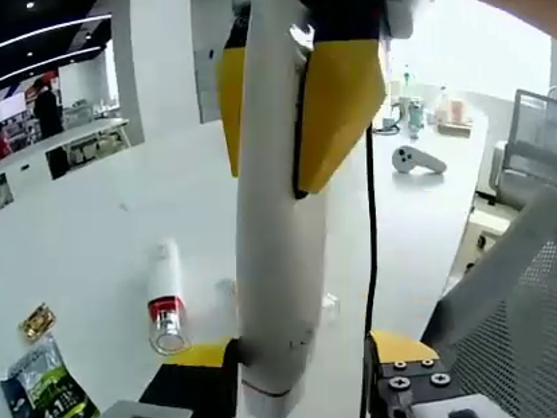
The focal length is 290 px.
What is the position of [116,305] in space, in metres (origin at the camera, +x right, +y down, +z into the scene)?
(-0.209, 0.122, 0.305)

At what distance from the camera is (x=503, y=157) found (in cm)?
113.9

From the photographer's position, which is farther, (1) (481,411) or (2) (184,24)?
(2) (184,24)

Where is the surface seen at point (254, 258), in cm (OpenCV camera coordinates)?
(-0.8, 1.6, 9.2)

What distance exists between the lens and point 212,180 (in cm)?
64.0

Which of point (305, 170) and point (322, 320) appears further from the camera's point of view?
point (322, 320)

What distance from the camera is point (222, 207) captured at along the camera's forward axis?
51.9 centimetres

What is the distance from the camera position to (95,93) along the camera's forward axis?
436.2 centimetres

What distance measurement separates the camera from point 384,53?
0.076 meters

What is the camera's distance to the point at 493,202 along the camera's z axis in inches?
66.45

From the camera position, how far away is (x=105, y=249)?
1.371 ft

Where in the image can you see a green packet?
(47,397)

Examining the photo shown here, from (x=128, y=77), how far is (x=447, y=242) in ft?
9.499

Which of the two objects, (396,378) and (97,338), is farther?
(97,338)

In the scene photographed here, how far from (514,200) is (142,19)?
321.4cm

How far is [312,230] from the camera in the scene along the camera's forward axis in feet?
0.334

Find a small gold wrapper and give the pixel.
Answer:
(35,324)

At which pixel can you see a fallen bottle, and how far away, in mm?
(167, 299), 275 mm

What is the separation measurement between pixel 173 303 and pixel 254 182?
9.36 inches

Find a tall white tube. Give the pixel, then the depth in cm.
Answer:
(278, 260), 9.2 cm

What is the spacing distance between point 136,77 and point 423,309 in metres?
2.804
